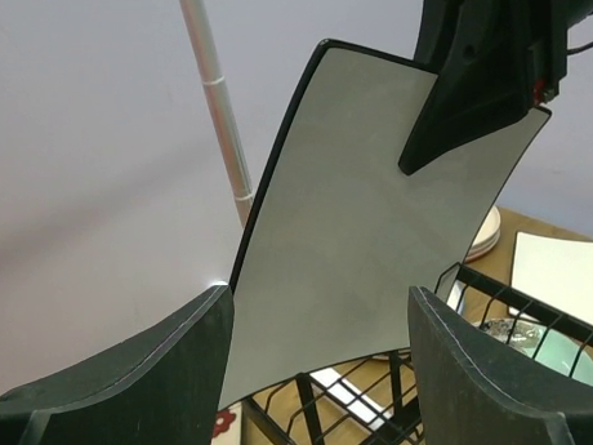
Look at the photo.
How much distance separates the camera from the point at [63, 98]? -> 59.5 cm
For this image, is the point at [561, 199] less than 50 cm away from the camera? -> No
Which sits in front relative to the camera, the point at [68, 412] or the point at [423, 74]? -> The point at [68, 412]
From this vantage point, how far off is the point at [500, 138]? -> 32.7 cm
